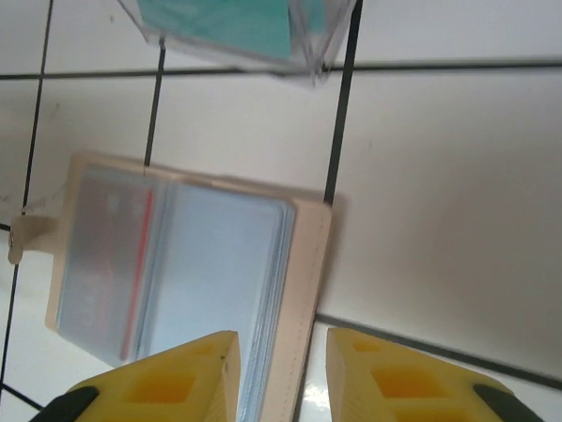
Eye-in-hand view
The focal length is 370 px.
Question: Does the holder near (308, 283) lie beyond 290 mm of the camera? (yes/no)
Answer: no

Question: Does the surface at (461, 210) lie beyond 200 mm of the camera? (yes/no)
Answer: no

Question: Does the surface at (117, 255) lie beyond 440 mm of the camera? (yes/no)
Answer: no

